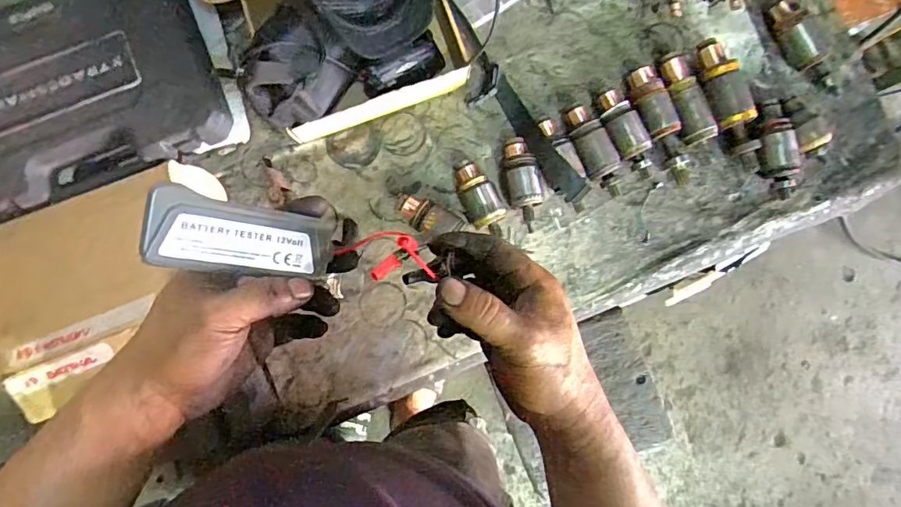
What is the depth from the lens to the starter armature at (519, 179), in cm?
75.5
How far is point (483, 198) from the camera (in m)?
0.732
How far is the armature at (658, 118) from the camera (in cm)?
77.7
